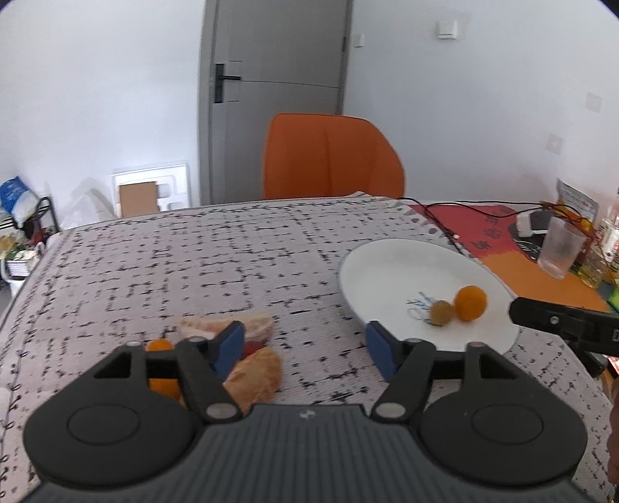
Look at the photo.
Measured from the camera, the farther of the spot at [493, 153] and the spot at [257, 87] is the spot at [257, 87].
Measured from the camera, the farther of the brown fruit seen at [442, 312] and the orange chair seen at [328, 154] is the orange chair.
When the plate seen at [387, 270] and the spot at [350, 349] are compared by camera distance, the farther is the plate seen at [387, 270].
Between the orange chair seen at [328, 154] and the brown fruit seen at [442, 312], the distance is 66 cm.
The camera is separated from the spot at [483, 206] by 69 cm.
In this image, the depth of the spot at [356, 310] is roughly 24 cm.
